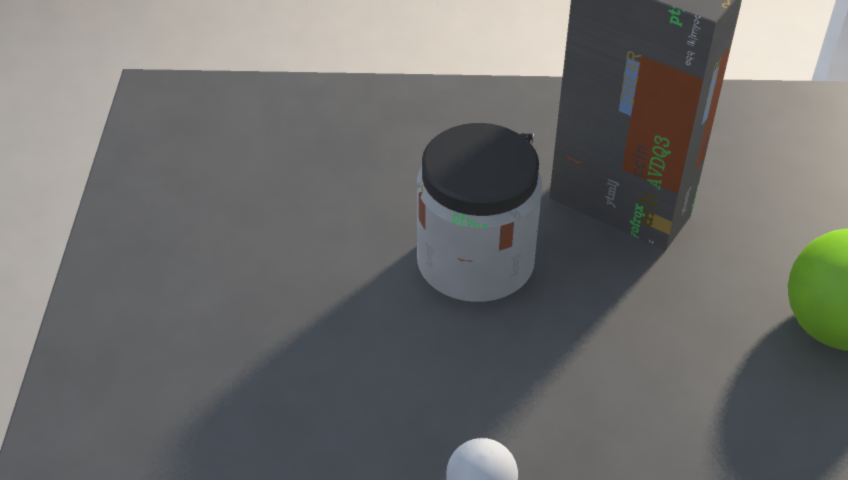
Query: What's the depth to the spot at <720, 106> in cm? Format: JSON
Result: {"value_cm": 90.5}
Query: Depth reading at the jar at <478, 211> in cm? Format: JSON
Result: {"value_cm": 70.6}
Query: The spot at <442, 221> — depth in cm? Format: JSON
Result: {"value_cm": 71.9}
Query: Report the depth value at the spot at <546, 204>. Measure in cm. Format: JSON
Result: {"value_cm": 83.2}
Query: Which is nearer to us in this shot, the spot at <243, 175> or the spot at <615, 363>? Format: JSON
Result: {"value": "spot at <615, 363>"}
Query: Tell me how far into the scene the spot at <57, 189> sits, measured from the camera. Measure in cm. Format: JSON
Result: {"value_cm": 177.2}
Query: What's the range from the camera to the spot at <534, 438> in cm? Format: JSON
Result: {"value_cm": 69.7}
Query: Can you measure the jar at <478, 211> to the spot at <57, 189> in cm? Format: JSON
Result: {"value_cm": 121.6}
